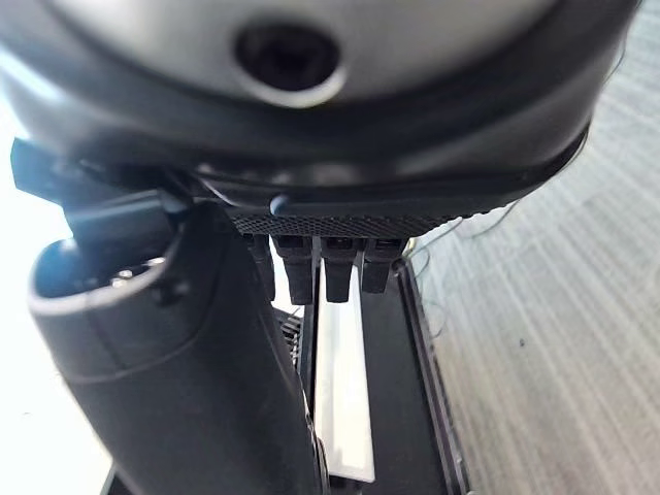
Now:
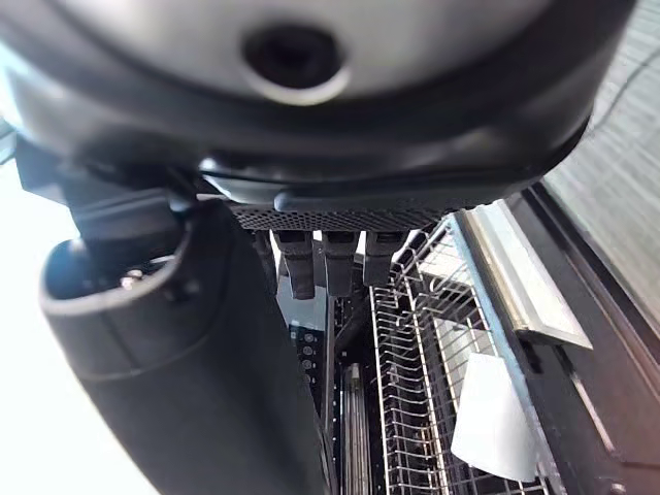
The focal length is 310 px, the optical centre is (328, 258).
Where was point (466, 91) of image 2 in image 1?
on the gripper
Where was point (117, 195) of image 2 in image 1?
moved
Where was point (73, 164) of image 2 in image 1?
moved
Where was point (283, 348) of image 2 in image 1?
on the gripper
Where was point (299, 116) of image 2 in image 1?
on the gripper
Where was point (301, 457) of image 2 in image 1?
on the gripper
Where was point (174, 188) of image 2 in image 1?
on the gripper
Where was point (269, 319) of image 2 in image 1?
on the gripper
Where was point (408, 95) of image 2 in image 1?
on the gripper
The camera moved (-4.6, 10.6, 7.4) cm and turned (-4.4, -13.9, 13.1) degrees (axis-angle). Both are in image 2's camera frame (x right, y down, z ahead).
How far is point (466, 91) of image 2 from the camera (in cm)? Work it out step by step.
Same point in image 1: it moves with the camera, so can't triangulate
Depth by eye ≈ 4.6 cm
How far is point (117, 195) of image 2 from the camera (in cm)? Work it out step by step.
Same point in image 1: it moved, so can't triangulate
Depth by eye ≈ 5.0 cm
